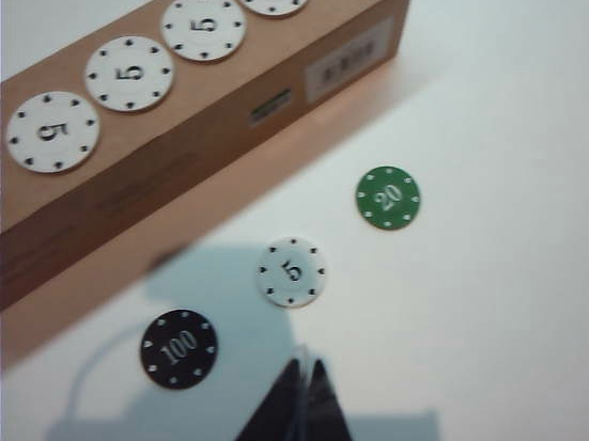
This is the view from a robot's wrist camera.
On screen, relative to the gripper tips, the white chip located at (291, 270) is higher.
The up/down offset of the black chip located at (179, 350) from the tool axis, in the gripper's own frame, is 11.9 cm down.
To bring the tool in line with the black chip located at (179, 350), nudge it left.
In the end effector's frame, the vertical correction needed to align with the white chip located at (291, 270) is 9.3 cm down.
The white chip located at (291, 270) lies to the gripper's left.
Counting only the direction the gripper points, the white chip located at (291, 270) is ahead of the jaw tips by 14.8 cm.
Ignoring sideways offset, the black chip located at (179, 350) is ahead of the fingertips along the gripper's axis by 11.5 cm.
